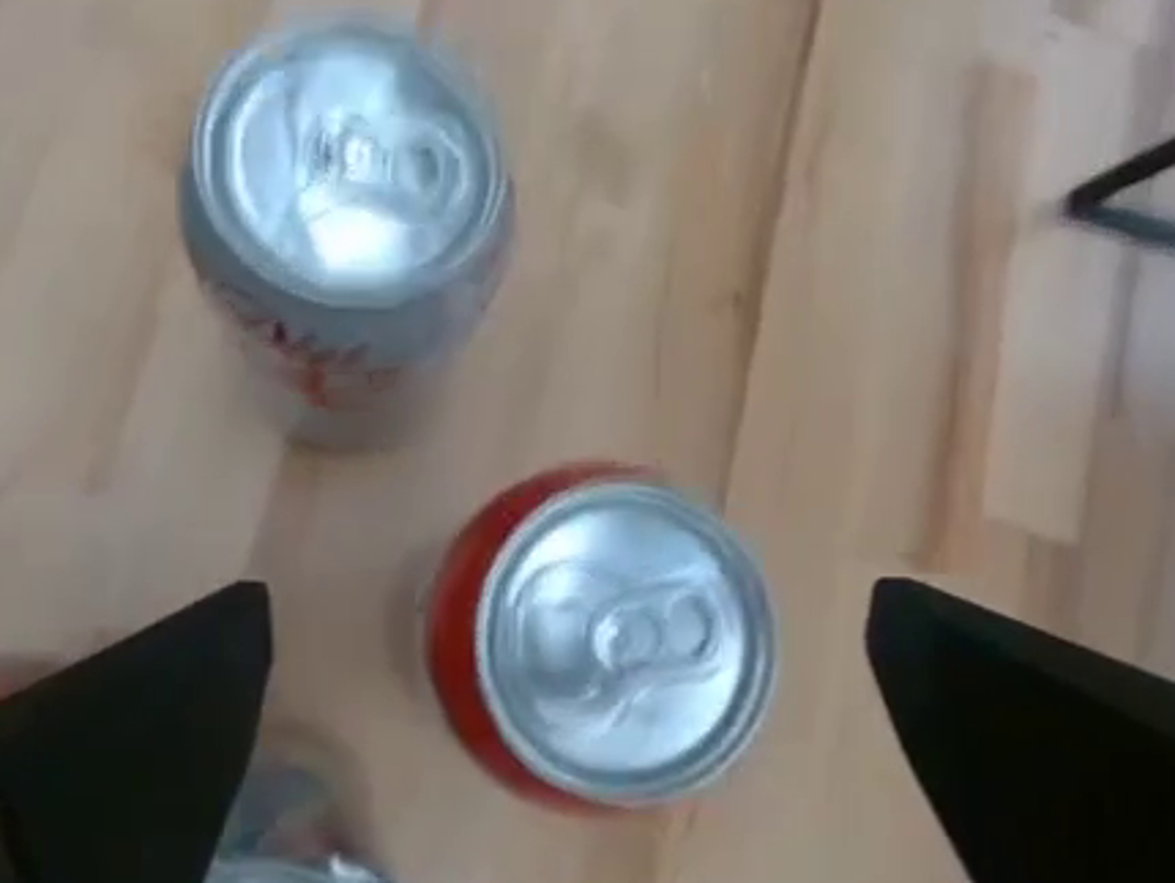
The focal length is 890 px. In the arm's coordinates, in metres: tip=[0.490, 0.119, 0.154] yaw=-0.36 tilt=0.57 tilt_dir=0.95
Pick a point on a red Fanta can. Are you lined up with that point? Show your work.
Red Fanta can: pixel (618, 643)
Going straight down, the gripper lands at: (526, 616)
Offset right in the picture ≈ 0.015 m
Offset up in the picture ≈ -0.004 m
Picture right, in the arm's axes = (cos(yaw), sin(yaw)) = (cos(-0.36), sin(-0.36)) = (0.936, -0.352)
Picture up, in the arm's axes = (-sin(yaw), cos(yaw)) = (0.352, 0.936)
Move = offset right × picture right + offset up × picture up = 0.015 × (0.936, -0.352) + (-0.004) × (0.352, 0.936) = (0.013, -0.009) m
New position = tip + move = (0.490, 0.119) + (0.013, -0.009) = (0.503, 0.110) m
Distance to move = √(0.013² + (-0.009)²) = 0.016 m
Lined up (within 0.02 m)? 0.016 < 0.02, so yes
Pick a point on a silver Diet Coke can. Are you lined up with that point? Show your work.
Silver Diet Coke can: pixel (345, 195)
Going straight down, the gripper lands at: (526, 616)
Offset right in the picture ≈ -0.031 m
Offset up in the picture ≈ 0.071 m
Picture right, in the arm's axes = (cos(yaw), sin(yaw)) = (cos(-0.36), sin(-0.36)) = (0.936, -0.352)
Picture up, in the arm's axes = (-sin(yaw), cos(yaw)) = (0.352, 0.936)
Move = offset right × picture right + offset up × picture up = -0.031 × (0.936, -0.352) + 0.071 × (0.352, 0.936) = (-0.004, 0.077) m
New position = tip + move = (0.490, 0.119) + (-0.004, 0.077) = (0.486, 0.196) m
Distance to move = √((-0.004)² + 0.077²) = 0.077 m
Lined up (within 0.02 m)? 0.077 ≥ 0.02, so no
